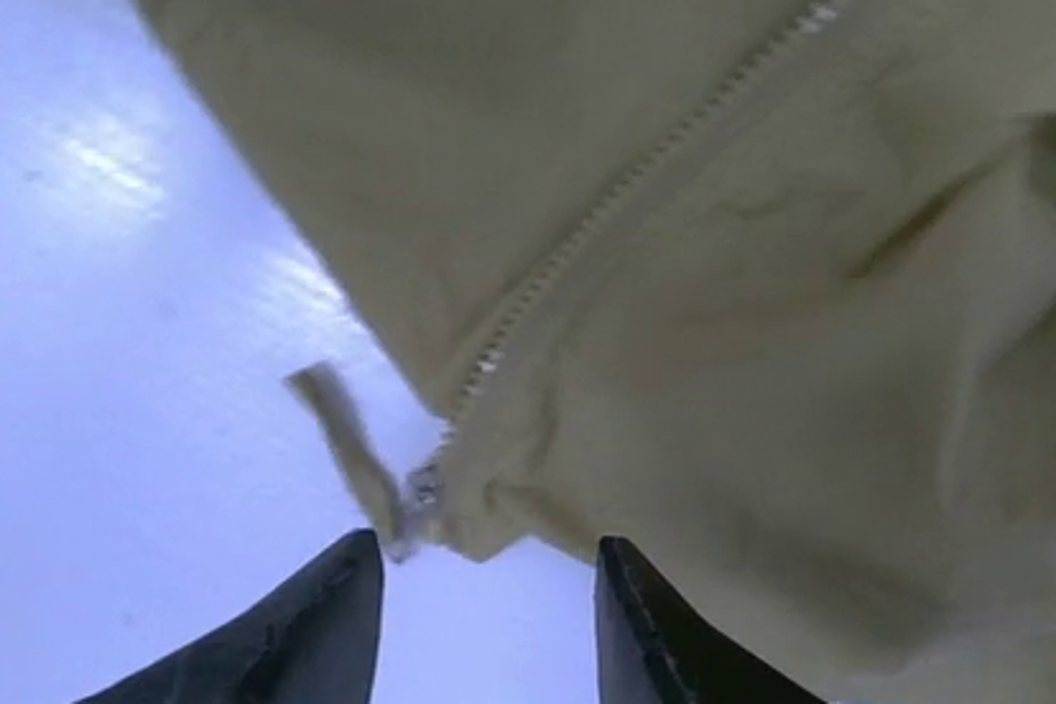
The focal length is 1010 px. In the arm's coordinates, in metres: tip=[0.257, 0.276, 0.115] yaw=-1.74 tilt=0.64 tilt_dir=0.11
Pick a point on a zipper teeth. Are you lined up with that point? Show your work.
Zipper teeth: at (503, 332)
Spot straight below the gripper: (574, 423)
Error right in the picture ≈ -0.016 m
Error up in the picture ≈ 0.021 m
Picture right, in the arm's axes = (cos(yaw), sin(yaw)) = (cos(-1.74), sin(-1.74)) = (-0.168, -0.986)
Picture up, in the arm's axes = (-sin(yaw), cos(yaw)) = (0.986, -0.168)
Move = error right × picture right + error up × picture up = -0.016 × (-0.168, -0.986) + 0.021 × (0.986, -0.168) = (0.023, 0.012) m
Target = tip + move = (0.257, 0.276) + (0.023, 0.012) = (0.280, 0.288) m
Distance to move = √(0.023² + 0.012²) = 0.026 m
Lined up (within 0.02 m)? 0.026 ≥ 0.02, so no
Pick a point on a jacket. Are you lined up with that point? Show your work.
Jacket: at (820, 200)
Spot straight below the gripper: (574, 423)
Error right in the picture ≈ 0.049 m
Error up in the picture ≈ 0.050 m
Picture right, in the arm's axes = (cos(yaw), sin(yaw)) = (cos(-1.74), sin(-1.74)) = (-0.168, -0.986)
Picture up, in the arm's axes = (-sin(yaw), cos(yaw)) = (0.986, -0.168)
Move = error right × picture right + error up × picture up = 0.049 × (-0.168, -0.986) + 0.050 × (0.986, -0.168) = (0.041, -0.057) m
Target = tip + move = (0.257, 0.276) + (0.041, -0.057) = (0.298, 0.219) m
Distance to move = √(0.041² + (-0.057)²) = 0.070 m
Lined up (within 0.02 m)? 0.070 ≥ 0.02, so no
